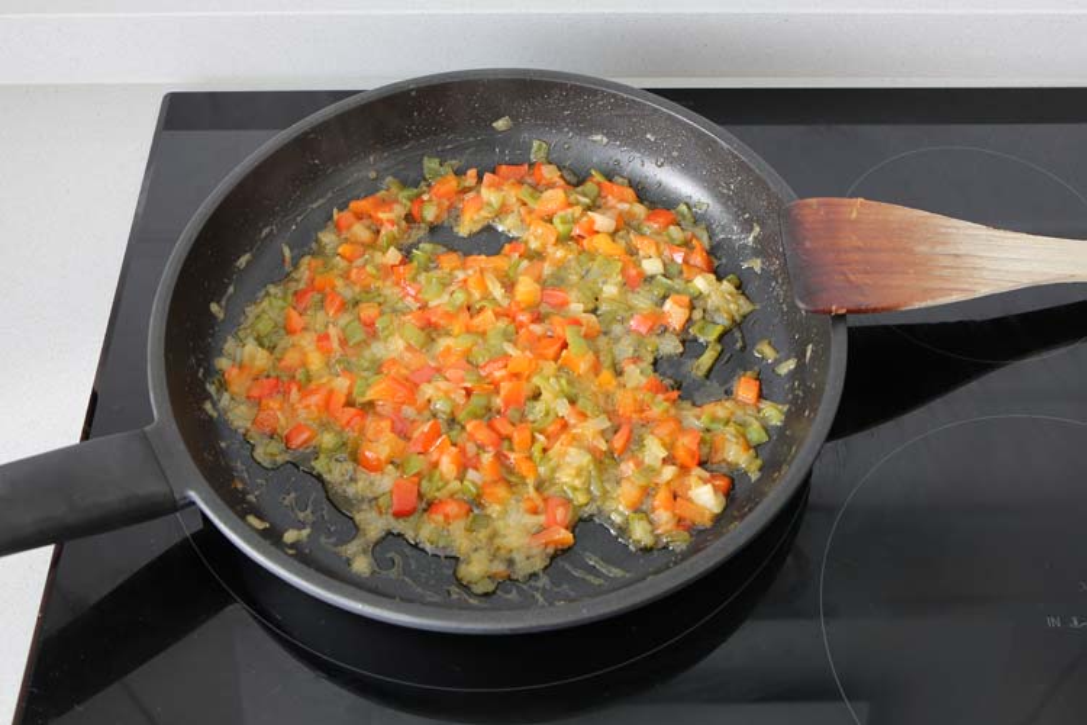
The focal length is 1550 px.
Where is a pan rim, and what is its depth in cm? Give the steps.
Pixel: (438, 614)
Edge pixels: (148, 382), (821, 445)
Apparent size = √((821 - 148)² + (445 - 382)²) = 676 px
Real size ≈ 27.0 cm
Depth = focal length × real size / apparent size = 1550 × 27.0 / 676 = 61.9 cm
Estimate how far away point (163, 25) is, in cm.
80.1
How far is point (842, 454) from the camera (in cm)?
70.0
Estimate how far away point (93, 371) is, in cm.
73.1
